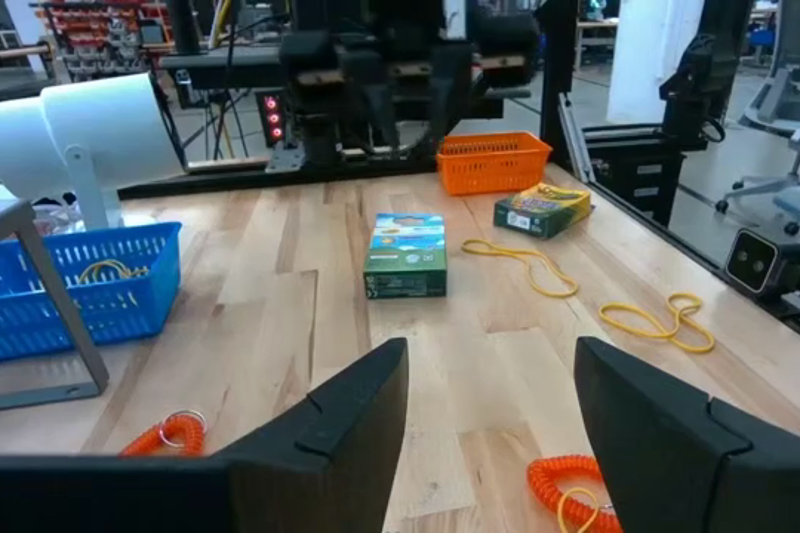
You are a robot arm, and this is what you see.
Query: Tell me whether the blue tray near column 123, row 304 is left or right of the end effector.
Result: left
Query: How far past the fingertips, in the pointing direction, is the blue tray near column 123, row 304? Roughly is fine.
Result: 9 inches
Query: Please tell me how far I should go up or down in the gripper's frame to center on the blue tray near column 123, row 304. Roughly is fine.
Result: 4 inches down
